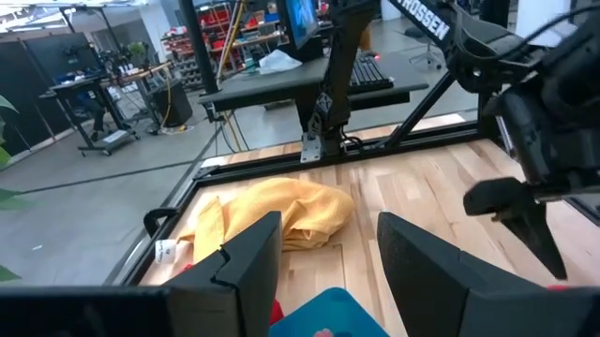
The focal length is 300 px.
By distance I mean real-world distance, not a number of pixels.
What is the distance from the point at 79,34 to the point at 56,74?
73.3 centimetres

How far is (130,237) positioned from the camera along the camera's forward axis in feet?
8.46

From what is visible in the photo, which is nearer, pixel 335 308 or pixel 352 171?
pixel 335 308

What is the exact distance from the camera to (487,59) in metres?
0.35

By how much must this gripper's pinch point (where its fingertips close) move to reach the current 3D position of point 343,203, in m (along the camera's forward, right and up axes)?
(0.542, 0.077, -0.048)

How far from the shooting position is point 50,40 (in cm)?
460.6

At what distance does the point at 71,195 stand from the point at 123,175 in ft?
1.97

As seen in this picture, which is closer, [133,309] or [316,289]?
[133,309]

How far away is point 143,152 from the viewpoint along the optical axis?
4694 millimetres

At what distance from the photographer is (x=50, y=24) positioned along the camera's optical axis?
4597 millimetres

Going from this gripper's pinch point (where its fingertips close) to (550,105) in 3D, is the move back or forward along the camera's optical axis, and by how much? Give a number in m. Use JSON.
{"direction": "forward", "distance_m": 0.197}

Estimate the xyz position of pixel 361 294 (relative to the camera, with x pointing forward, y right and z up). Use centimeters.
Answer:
(50.5, 9.8, -20.4)

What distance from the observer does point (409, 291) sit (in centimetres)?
8.2

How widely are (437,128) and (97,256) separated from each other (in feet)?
8.71

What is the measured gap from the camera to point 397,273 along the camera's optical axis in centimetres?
9.0

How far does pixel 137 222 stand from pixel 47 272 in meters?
0.72

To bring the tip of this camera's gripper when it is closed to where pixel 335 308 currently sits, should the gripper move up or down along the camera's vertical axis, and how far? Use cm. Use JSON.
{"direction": "down", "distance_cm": 16.8}

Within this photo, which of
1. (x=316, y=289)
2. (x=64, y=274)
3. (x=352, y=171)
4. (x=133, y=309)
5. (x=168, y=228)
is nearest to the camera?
(x=133, y=309)

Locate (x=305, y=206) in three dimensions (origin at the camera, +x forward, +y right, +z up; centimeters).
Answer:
(66.6, 0.5, -7.5)

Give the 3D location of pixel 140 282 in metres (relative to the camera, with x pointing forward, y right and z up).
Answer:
(0.620, -0.334, -0.226)

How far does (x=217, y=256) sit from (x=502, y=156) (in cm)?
94.4

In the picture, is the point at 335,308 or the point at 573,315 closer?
the point at 573,315

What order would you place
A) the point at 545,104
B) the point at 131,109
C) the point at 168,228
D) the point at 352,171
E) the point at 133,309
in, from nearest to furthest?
the point at 133,309 < the point at 545,104 < the point at 168,228 < the point at 352,171 < the point at 131,109

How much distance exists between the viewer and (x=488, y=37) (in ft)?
1.20

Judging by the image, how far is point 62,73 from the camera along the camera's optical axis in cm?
476.7

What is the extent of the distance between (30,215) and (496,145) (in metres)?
4.44

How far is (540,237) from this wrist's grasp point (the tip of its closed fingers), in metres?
0.32
